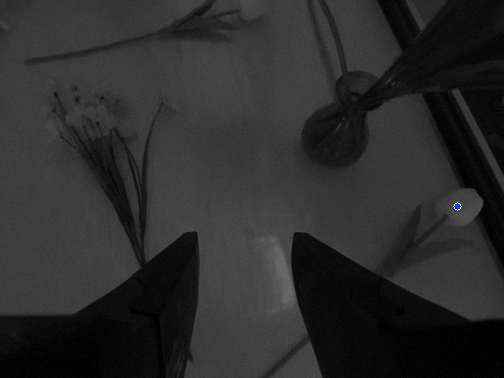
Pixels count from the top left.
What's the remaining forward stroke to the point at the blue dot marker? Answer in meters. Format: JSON {"result_m": 0.214}
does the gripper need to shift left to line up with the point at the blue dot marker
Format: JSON {"result": false}
